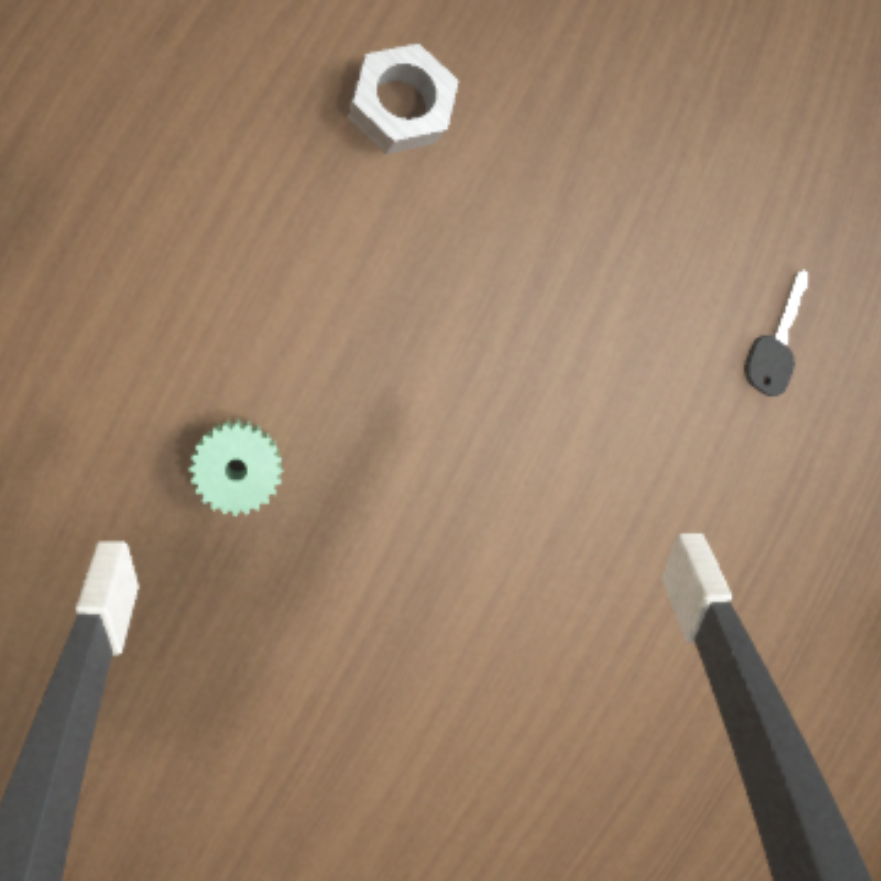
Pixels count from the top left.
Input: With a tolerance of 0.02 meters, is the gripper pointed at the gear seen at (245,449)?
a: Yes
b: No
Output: b
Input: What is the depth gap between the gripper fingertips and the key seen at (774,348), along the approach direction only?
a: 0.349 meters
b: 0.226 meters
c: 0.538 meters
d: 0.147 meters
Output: d
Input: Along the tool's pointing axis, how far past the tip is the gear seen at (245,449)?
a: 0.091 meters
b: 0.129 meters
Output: a
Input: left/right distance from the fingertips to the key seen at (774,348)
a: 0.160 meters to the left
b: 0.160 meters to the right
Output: b
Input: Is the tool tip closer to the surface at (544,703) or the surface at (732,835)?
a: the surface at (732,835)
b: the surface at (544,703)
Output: b
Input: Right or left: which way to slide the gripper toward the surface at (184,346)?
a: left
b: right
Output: a
